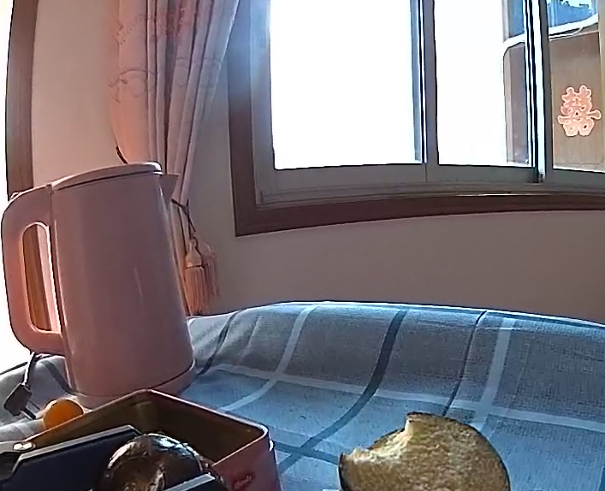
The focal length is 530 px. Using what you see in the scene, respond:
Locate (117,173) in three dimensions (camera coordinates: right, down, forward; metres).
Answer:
(-0.176, -0.074, 0.477)

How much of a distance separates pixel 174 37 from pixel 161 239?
0.76 meters

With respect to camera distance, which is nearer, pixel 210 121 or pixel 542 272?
pixel 210 121

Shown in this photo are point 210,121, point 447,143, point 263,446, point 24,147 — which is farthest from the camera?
point 447,143

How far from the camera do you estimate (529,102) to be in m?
1.78

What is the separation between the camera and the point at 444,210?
1529 mm

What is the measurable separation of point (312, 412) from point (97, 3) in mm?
1126

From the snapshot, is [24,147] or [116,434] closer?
[116,434]

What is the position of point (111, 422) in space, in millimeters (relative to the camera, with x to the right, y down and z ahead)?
(-149, 122, 364)

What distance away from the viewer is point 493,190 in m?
1.65

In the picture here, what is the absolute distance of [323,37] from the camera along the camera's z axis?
1.46m

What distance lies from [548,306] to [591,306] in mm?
270

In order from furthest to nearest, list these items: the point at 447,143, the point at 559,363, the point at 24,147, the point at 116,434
the point at 447,143 > the point at 24,147 > the point at 559,363 > the point at 116,434

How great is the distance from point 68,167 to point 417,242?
38.33 inches

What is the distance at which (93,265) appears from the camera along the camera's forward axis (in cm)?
48.0

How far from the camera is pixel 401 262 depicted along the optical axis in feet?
4.88

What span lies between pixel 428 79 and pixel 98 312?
134.7 centimetres

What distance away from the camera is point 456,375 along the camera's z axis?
1.338 feet

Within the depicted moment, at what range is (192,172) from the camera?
48.30 inches

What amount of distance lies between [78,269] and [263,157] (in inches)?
36.06

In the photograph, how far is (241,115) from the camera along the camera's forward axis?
1281 mm

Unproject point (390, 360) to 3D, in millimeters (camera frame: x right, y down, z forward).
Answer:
(77, 101, 450)

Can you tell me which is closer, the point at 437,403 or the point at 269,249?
the point at 437,403
